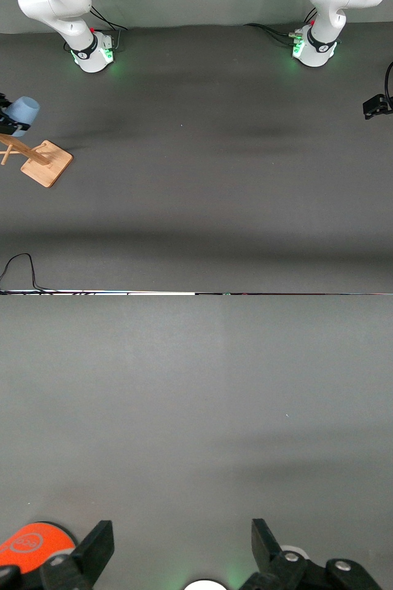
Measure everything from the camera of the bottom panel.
the camera and the orange-red can near [27, 544] more than 28 cm apart? yep
What's the depth to point [80, 504]? Point [80, 504] sits about 64.3 cm away.
For this image, is the camera closer to point [266, 383] or not, when compared with point [49, 505]? yep
Based on this photo, what's the distance between the orange-red can near [27, 544] and point [23, 326]? About 51.3 cm apart.
Say the depth of point [23, 326]. Roughly 53.2 cm from the viewpoint.
distance camera point [127, 336] Close to 52.2 cm.
